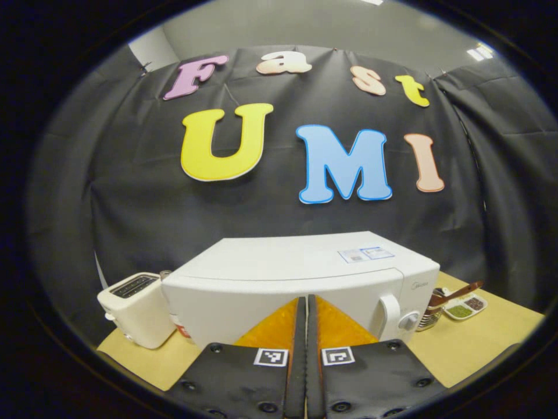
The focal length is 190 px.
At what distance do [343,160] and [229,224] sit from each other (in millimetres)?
462

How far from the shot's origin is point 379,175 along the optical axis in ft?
2.03

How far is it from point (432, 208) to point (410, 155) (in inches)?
11.39

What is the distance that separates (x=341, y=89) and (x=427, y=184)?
620 mm

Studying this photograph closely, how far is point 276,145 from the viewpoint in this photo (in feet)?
1.97

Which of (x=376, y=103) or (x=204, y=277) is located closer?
(x=204, y=277)

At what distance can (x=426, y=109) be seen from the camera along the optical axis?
0.66m

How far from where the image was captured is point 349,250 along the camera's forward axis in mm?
316

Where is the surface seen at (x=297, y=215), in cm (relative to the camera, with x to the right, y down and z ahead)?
(6.0, 2.3, 60.7)

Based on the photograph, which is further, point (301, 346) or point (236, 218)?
point (236, 218)

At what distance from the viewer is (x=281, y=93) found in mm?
618

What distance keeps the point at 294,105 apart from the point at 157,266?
0.87 meters

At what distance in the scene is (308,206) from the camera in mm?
608

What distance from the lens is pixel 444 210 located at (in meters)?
0.61

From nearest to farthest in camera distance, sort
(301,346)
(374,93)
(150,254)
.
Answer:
(301,346), (150,254), (374,93)

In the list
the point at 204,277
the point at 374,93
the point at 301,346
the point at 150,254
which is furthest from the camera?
the point at 374,93

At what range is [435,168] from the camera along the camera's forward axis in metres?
0.63

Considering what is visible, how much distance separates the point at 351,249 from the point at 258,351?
292mm

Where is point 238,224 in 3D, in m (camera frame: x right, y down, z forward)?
(-0.132, 0.056, 0.591)

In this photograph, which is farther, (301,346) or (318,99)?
(318,99)

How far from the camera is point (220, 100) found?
0.61 meters

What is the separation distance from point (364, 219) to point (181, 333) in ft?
2.30

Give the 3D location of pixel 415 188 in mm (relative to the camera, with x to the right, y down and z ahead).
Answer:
(565, -104, 623)
